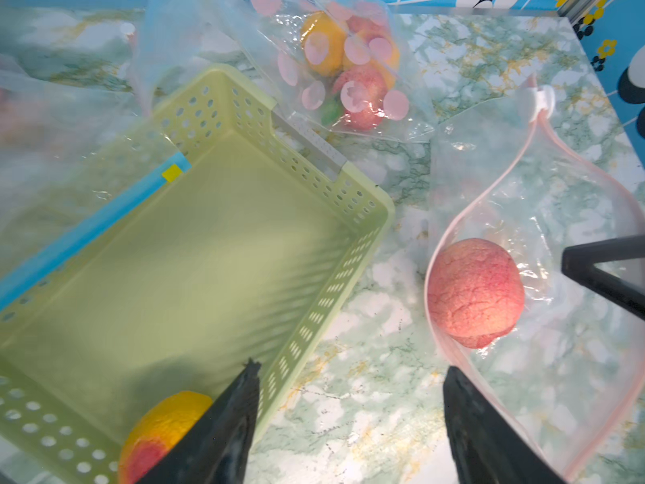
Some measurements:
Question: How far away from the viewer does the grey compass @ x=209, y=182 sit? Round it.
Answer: Can't see any grey compass.

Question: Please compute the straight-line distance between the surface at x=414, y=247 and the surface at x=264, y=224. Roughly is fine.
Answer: 184 mm.

